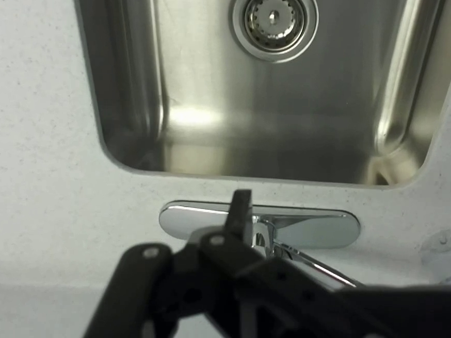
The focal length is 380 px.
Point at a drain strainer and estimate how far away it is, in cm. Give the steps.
Pixel: (273, 12)
Opposite edges: (231, 18), (317, 18)
Span in the image = 317 - 231 = 86 px
Physical span ≈ 11.7 cm
Depth = focal length × physical span / span in the image = 380 × 11.7 / 86 = 51.7 cm
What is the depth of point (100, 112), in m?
0.429
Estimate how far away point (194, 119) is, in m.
0.582
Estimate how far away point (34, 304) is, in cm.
52.1
